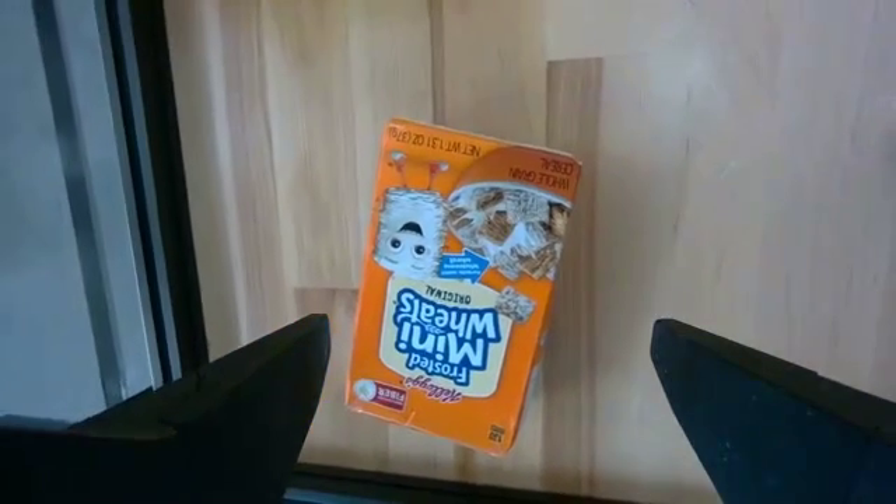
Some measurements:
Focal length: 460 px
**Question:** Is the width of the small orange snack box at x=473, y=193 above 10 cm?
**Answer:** no

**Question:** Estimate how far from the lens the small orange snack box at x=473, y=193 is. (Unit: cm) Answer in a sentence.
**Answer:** The camera is 16.4 cm from the small orange snack box at x=473, y=193.

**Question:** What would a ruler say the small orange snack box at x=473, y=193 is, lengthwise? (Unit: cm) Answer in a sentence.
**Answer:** My estimate is 12.2 cm.

